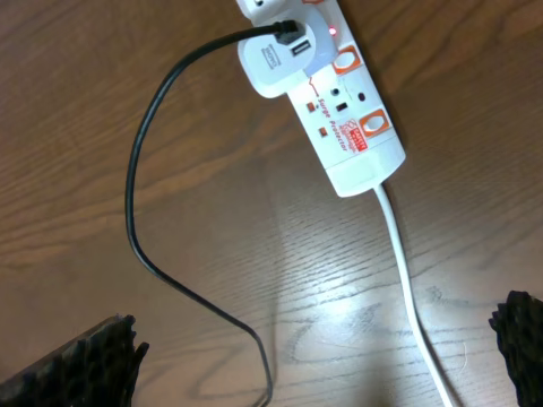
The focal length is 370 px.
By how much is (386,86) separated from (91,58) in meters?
0.28

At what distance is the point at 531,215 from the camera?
0.30 metres

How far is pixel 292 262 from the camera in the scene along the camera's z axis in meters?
0.37

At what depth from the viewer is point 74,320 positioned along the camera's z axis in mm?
471

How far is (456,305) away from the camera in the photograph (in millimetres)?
338

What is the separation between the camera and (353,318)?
0.37 metres

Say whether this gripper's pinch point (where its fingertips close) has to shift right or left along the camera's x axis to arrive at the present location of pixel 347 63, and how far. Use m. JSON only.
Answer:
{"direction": "right", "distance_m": 0.052}

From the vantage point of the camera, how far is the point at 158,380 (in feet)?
1.53

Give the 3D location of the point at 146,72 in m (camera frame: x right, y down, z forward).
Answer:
(-0.116, -0.122, 0.352)

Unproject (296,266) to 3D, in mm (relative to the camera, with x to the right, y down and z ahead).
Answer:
(26, 63, 370)

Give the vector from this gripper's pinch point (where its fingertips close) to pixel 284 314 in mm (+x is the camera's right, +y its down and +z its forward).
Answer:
(7, 84, 296)

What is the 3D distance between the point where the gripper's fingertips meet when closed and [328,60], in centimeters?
21.7

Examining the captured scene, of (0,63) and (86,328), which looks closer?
(0,63)

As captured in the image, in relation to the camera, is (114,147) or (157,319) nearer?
(114,147)

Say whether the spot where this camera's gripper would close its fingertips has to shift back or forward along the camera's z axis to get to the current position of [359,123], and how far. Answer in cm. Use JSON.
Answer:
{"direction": "forward", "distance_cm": 19.5}

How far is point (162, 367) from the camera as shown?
45.8 cm

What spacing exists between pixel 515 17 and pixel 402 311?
272mm

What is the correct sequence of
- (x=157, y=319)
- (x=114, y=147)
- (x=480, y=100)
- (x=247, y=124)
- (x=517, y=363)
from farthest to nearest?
1. (x=157, y=319)
2. (x=114, y=147)
3. (x=247, y=124)
4. (x=480, y=100)
5. (x=517, y=363)

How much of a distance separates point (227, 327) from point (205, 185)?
0.533 feet

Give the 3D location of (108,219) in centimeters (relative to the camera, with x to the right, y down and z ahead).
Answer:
(-17.6, 1.8, 41.2)

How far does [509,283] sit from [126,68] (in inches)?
16.13

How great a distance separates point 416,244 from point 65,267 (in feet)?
1.30

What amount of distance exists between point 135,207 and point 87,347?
334mm

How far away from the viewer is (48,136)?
401 millimetres

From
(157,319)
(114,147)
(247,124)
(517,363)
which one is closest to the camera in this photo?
(517,363)

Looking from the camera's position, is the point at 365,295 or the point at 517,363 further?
the point at 365,295

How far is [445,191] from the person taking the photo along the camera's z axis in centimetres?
31.2
